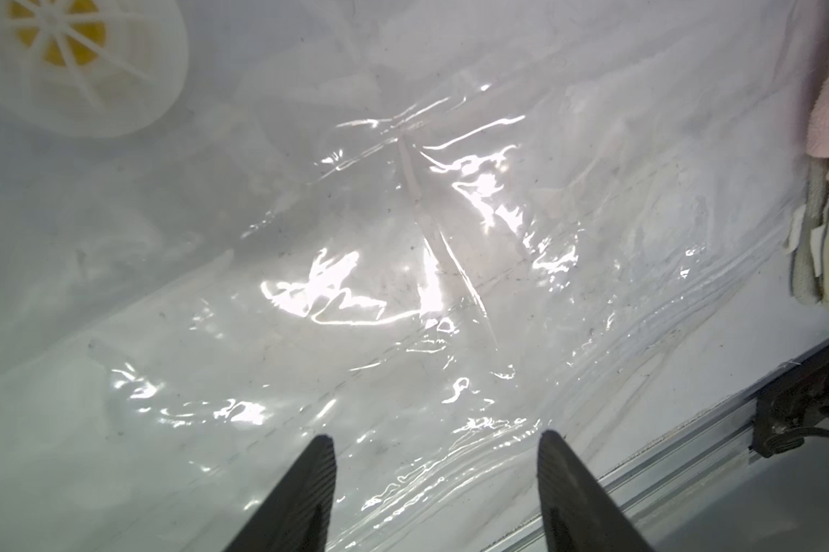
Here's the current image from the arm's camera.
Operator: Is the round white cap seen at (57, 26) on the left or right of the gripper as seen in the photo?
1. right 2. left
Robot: 2
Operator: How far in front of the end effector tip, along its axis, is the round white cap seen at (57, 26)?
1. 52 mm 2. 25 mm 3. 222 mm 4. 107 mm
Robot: 1
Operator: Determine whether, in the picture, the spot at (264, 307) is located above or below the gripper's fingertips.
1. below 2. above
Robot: 2
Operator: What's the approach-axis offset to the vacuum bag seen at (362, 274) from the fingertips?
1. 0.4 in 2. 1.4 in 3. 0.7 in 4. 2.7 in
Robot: 4
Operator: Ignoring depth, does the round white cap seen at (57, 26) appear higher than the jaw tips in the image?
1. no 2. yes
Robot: 2
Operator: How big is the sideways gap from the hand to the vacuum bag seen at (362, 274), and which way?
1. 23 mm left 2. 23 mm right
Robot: 1
